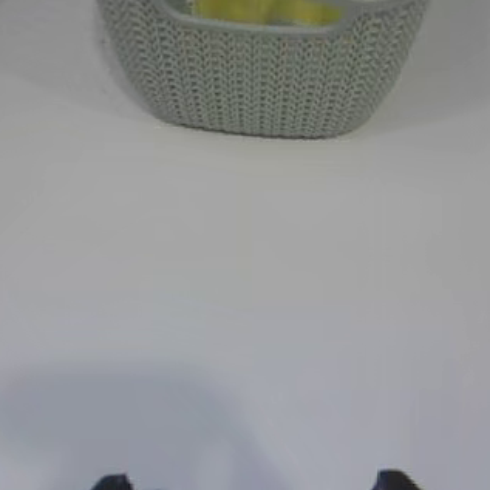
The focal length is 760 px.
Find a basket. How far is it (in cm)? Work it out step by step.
Pixel: (212, 74)
Edges: (122, 65), (401, 65)
Size in the image = 401 - 122 = 279 px
Actual size ≈ 12.8 cm
Depth = focal length * actual size / size in the image = 760 * 12.8 / 279 = 34.9 cm
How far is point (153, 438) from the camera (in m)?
0.302
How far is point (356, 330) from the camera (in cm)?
32.8
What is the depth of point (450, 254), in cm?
34.7
